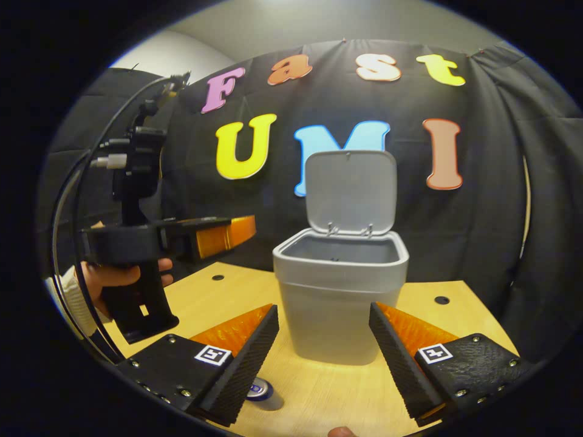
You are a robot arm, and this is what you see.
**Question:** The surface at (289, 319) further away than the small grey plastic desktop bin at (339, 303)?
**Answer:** Yes

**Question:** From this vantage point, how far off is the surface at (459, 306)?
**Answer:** 34.3cm

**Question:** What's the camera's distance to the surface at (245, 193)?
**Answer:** 78.0cm

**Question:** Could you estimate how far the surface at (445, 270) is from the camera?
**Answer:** 54.2cm

